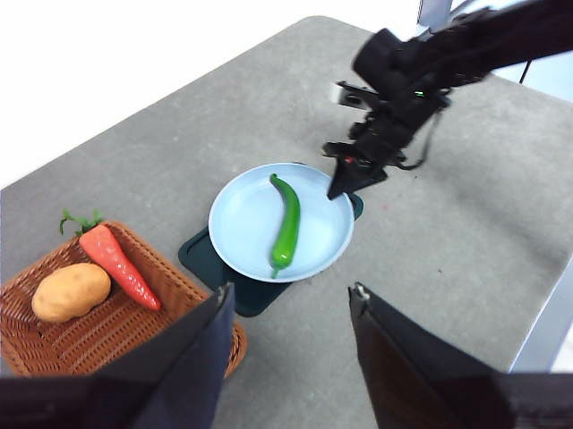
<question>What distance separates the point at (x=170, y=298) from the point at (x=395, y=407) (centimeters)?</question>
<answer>46cm.</answer>
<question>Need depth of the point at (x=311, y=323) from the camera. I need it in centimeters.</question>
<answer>52cm.</answer>
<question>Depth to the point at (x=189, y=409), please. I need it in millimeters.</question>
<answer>91mm.</answer>
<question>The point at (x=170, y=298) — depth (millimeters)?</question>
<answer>516mm.</answer>
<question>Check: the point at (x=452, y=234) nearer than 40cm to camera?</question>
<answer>No.</answer>
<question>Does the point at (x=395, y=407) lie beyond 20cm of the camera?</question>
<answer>No.</answer>
